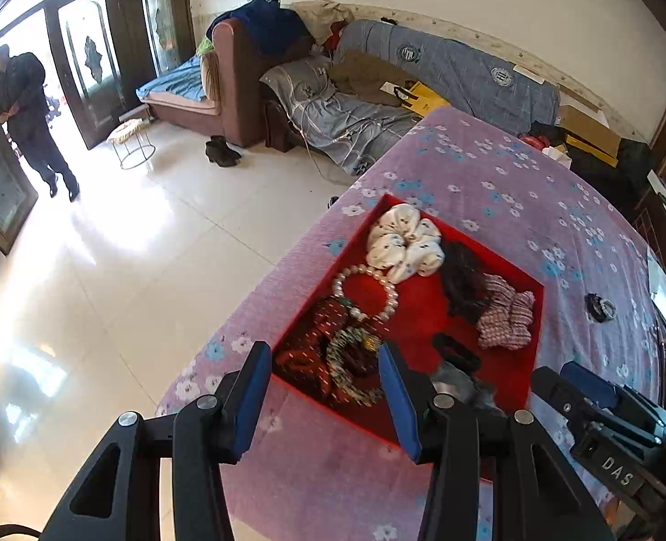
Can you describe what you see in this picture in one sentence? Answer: A robot gripper is over a table with a flowered cloth, where a container holds hair scrunchies and beaded bands, in a room with a sofa, an armchair and a person near a doorway.
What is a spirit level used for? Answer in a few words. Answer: Checking that a surface is level
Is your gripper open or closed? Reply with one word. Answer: Open
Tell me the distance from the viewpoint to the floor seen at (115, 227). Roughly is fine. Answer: 52 inches.
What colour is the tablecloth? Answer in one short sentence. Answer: The tablecloth is purple with white and blue flowers.
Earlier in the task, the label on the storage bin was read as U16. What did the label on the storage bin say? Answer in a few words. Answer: It said U16.
